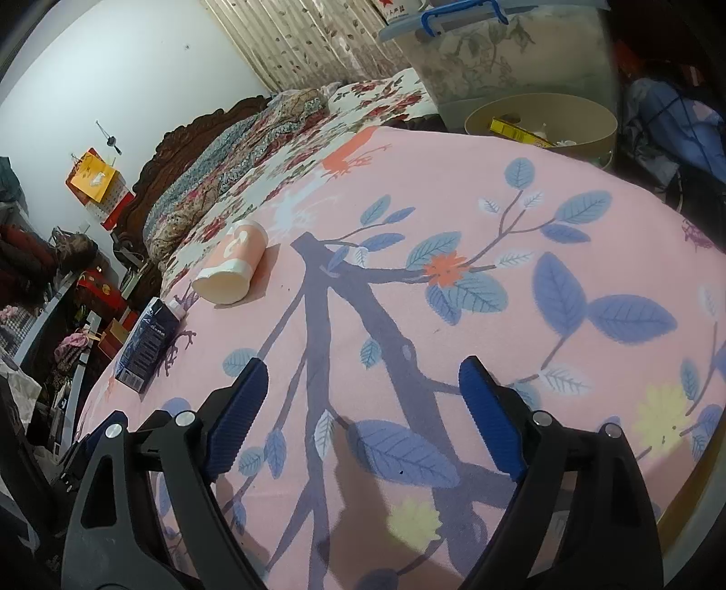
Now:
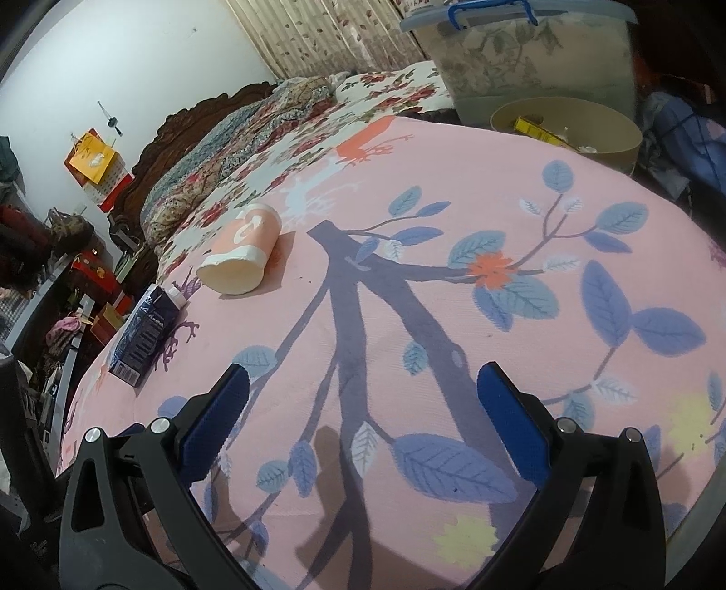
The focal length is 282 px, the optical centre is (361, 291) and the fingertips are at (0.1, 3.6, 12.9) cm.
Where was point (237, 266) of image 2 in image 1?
[226, 278]
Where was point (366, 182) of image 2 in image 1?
[345, 194]
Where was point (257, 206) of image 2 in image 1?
[244, 222]
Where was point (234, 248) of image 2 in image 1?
[223, 262]
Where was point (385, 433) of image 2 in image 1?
[343, 420]
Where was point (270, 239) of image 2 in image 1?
[256, 252]
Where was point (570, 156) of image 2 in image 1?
[535, 152]
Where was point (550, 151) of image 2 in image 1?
[516, 150]
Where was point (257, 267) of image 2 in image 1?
[244, 279]
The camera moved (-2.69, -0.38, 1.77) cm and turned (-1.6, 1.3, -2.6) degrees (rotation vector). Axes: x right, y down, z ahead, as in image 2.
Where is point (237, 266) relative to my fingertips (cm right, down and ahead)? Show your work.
In image 1: (226, 278)
Lens distortion: too large to triangulate
Depth by eye ≈ 22.4 cm
Right of the camera ≈ -10.7 cm
Down from the camera ≈ -2.2 cm
From the fingertips = (right, down, depth) − fingertips = (-10.7, -2.2, 22.4) − (0.1, 3.6, 12.9) = (-10.8, -5.8, 9.5) cm
Between the fingers? no
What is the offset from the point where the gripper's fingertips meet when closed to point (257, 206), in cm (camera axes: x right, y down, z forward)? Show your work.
In image 1: (244, 222)
Lens distortion: too large to triangulate
Depth by eye ≈ 26.7 cm
Right of the camera ≈ -10.8 cm
Down from the camera ≈ -8.8 cm
From the fingertips = (right, down, depth) − fingertips = (-10.8, -8.8, 26.7) − (0.1, 3.6, 12.9) = (-10.9, -12.4, 13.8) cm
Between the fingers? no
